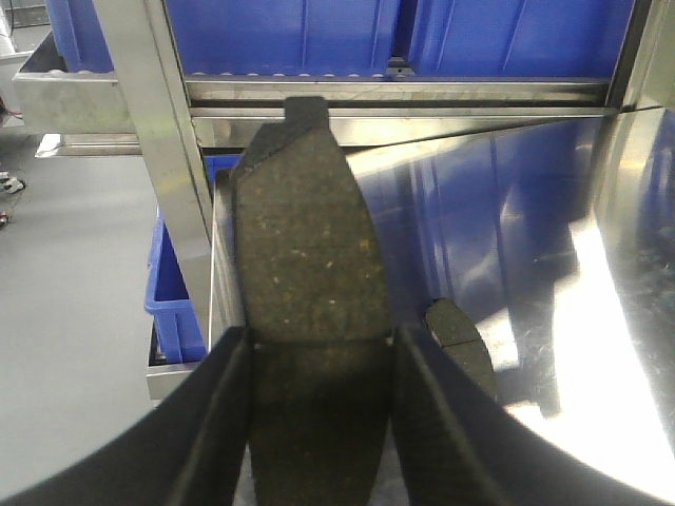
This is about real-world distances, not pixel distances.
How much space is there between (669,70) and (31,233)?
1964mm

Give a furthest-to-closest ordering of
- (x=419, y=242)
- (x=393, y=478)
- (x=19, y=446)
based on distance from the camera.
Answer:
(x=19, y=446), (x=419, y=242), (x=393, y=478)

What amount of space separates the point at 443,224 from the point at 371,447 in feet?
1.45

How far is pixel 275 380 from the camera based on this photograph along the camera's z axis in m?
0.11

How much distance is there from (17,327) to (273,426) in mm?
1711

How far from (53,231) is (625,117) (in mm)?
1857

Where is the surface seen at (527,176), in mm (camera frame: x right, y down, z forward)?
(234, -65, 604)

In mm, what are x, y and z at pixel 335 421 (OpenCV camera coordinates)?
(2, 40, 112)

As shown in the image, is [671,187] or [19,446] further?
[19,446]

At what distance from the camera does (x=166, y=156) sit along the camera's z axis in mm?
626

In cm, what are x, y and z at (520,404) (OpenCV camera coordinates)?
(13.7, 11.9, 36.7)

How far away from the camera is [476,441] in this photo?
0.08 meters

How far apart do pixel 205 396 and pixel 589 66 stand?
82.3cm

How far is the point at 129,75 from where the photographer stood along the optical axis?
564mm

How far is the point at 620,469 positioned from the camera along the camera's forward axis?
328 millimetres

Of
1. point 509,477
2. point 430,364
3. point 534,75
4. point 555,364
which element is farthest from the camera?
point 534,75

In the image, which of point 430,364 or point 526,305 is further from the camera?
point 526,305

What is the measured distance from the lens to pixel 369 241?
0.374 feet

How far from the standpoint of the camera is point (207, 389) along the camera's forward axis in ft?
0.28

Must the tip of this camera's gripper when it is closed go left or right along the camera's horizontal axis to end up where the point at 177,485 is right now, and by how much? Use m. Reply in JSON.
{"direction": "left", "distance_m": 0.017}

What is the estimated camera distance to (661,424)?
1.152 feet

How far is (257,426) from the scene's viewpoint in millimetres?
135

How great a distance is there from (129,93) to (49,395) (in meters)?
1.09

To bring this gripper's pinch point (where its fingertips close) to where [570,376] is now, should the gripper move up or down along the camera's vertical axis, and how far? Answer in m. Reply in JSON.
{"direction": "down", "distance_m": 0.075}

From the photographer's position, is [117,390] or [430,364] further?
[117,390]

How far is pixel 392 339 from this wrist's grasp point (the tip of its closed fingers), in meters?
0.02

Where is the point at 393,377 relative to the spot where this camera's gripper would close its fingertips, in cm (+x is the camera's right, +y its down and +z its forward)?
(1.6, 0.3, 0.0)
